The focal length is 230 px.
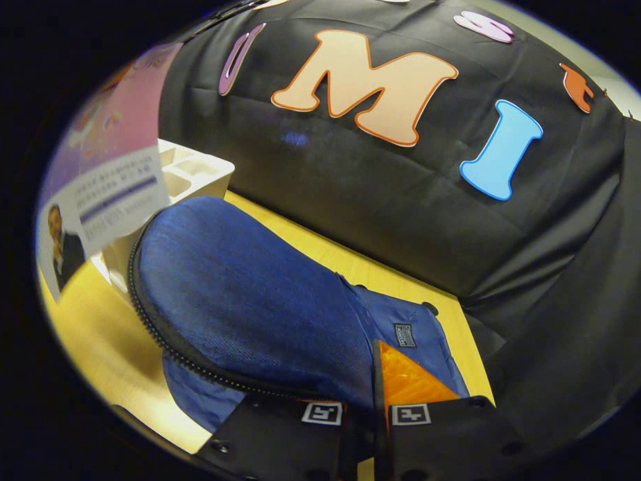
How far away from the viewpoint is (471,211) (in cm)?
43.6

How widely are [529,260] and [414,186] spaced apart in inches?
17.07

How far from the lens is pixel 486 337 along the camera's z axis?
55.4 cm

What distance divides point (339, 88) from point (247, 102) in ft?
0.846

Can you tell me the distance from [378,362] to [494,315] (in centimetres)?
72.4

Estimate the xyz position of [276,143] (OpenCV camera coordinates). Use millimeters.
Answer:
(-126, -277, 517)

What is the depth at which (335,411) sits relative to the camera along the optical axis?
0.059 m

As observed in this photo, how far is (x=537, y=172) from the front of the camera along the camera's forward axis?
1.074ft

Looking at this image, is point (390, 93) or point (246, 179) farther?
point (246, 179)

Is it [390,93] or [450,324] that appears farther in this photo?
[450,324]

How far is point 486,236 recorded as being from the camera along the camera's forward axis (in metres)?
0.448

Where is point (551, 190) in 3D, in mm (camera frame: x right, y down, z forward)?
(586, -165, 327)

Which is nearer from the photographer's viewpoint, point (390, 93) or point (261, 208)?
point (390, 93)

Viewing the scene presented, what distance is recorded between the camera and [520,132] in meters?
0.302

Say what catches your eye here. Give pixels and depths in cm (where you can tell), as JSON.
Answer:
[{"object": "held book", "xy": [102, 195]}, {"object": "table", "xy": [355, 260], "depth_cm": 56.3}, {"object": "white bookshelf", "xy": [192, 174]}]

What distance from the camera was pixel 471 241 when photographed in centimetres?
46.9

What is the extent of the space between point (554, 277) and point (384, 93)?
2.656 ft

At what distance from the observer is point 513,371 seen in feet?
1.425
